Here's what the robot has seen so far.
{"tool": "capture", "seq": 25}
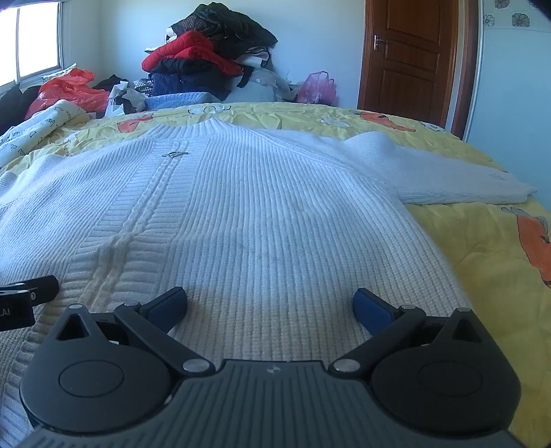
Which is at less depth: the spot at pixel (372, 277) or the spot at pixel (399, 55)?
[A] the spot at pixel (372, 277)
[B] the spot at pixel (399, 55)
[A]
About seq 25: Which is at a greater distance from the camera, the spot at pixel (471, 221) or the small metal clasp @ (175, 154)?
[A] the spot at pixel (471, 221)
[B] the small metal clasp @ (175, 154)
[B]
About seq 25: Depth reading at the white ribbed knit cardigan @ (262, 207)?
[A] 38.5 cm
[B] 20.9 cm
[B]
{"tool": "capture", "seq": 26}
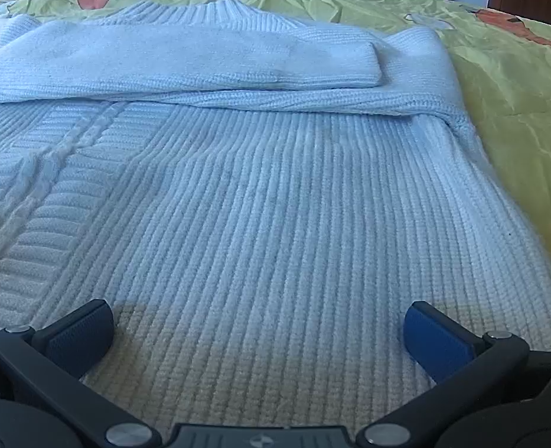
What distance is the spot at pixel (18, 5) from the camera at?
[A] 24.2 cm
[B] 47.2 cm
[B]
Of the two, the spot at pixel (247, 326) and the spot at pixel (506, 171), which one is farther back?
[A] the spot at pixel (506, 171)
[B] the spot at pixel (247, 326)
[A]
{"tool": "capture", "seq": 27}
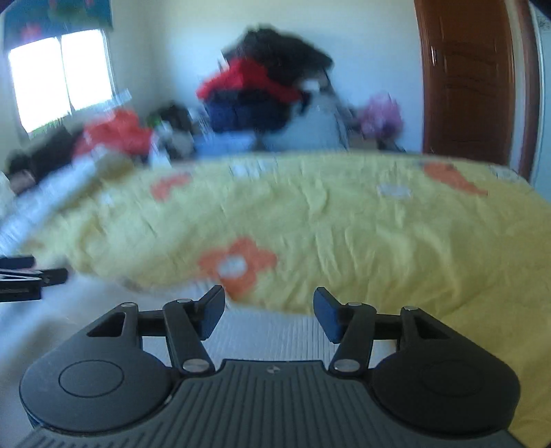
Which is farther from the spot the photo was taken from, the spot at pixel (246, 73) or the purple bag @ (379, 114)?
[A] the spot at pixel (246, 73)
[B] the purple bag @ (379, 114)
[B]
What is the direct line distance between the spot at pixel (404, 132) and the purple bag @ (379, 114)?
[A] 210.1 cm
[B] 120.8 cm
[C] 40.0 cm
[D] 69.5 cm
[C]
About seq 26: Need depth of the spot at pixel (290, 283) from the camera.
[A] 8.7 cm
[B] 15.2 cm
[B]
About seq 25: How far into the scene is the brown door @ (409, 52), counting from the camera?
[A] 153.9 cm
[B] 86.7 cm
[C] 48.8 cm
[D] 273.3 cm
[A]
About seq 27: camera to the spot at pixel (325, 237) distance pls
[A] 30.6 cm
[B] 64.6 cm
[A]
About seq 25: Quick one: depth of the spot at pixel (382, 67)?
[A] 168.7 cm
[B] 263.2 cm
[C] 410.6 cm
[A]
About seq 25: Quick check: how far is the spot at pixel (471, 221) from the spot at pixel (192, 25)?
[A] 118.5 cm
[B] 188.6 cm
[B]
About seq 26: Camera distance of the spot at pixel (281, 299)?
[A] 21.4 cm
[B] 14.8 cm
[B]
